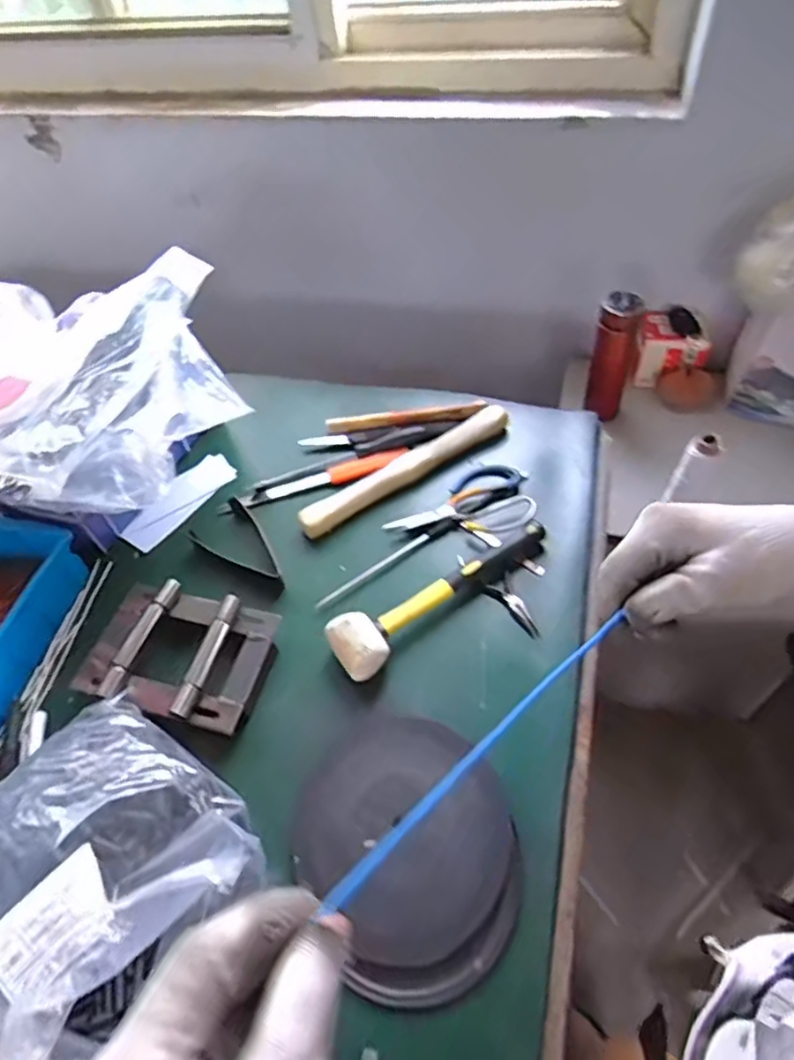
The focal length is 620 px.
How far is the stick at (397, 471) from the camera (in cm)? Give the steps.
Edges: (301, 529), (506, 412)
Physical size ~ 32.6 cm
Size in the image = sqrt((506 - 301)**2 + (529 - 412)**2) = 236 px
Depth = focal length * physical size / size in the image = 620 * 32.6 / 236 = 85.6 cm
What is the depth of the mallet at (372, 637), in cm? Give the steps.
Edges: (331, 653), (543, 545)
Physical size ~ 27.2 cm
Size in the image = sqrt((543 - 331)**2 + (653 - 545)**2) = 238 px
Depth = focal length * physical size / size in the image = 620 * 27.2 / 238 = 70.9 cm
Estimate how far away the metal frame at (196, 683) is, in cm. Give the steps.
Edges: (105, 627), (264, 678)
Physical size ~ 18.4 cm
Size in the image = sqrt((264 - 105)**2 + (678 - 627)**2) = 167 px
Depth = focal length * physical size / size in the image = 620 * 18.4 / 167 = 68.3 cm
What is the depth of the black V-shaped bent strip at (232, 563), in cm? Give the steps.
Edges: (224, 505), (283, 579)
Physical size ~ 11.9 cm
Size in the image = sqrt((283 - 224)**2 + (579 - 505)**2) = 95 px
Depth = focal length * physical size / size in the image = 620 * 11.9 / 95 = 77.7 cm
